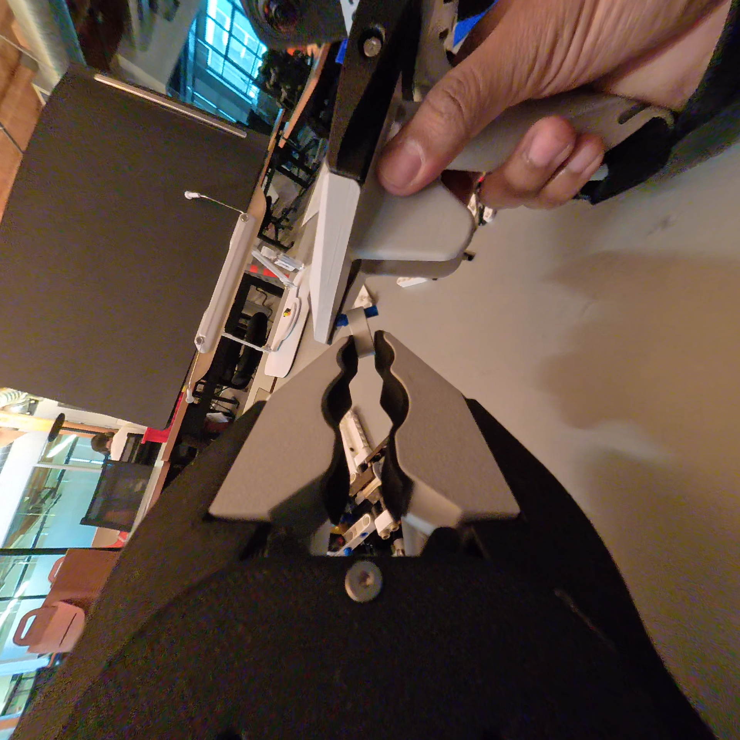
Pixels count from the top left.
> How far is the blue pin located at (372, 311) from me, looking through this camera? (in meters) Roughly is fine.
0.14m
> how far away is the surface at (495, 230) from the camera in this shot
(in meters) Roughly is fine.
0.23m
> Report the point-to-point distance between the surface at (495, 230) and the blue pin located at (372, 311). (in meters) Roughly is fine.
0.15m
